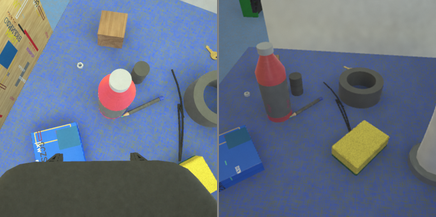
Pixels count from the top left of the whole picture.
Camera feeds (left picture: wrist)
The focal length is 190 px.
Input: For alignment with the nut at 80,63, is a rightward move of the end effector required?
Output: no
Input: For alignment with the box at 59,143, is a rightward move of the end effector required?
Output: no
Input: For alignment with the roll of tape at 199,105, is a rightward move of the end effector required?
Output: yes
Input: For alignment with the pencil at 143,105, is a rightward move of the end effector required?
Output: yes
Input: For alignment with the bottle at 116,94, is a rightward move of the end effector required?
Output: yes
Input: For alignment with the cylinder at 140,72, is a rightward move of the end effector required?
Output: yes
